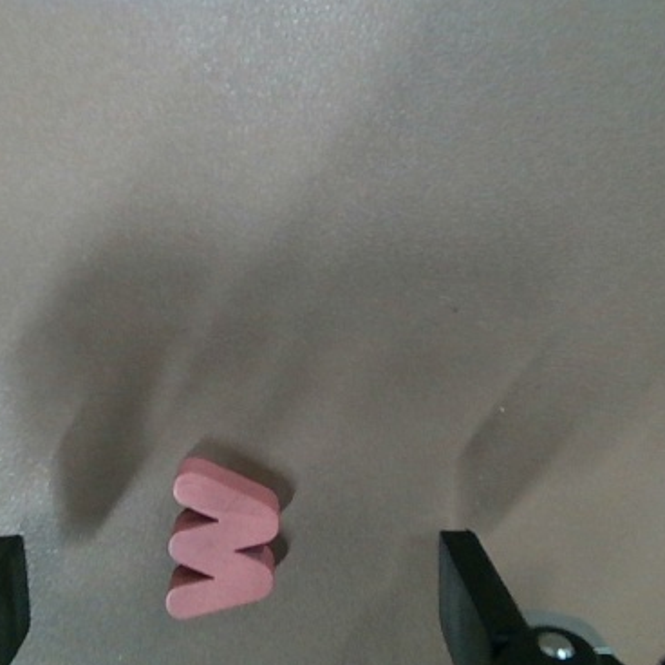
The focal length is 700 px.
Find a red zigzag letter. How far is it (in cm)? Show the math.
Position in the image: (223, 537)
Opposite edges: (217, 609), (229, 473)
Apparent size = √((229 - 217)² + (609 - 473)²) = 137 px
Real size ≈ 3.2 cm
Distance from the camera = focal length · real size / apparent size = 700 · 3.2 / 137 = 16.4 cm
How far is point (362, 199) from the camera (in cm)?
14.9
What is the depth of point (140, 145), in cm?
14.7
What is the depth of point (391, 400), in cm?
15.7
